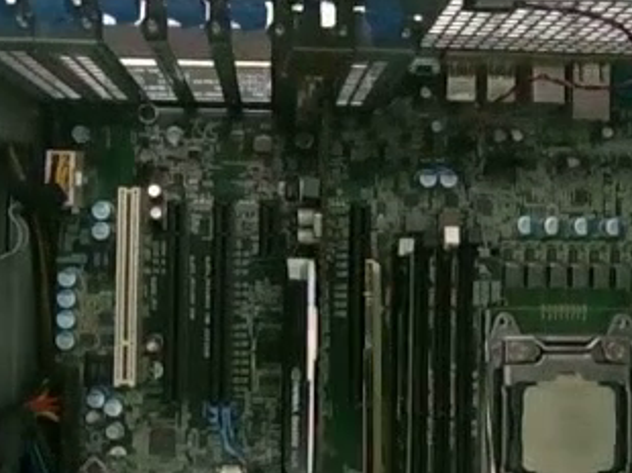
**Question:** Which one is closer to the lens, the spot at pixel (465, 343) or the spot at pixel (11, 86), in this image?
**Answer:** spot at pixel (11, 86)

**Question:** What's the range from the camera to the ram at (376, 382)? Report lengths in cm.
**Answer:** 36.5

**Question:** Under 20 cm from the camera, the silver processor at (569, 427)?
**Answer:** no

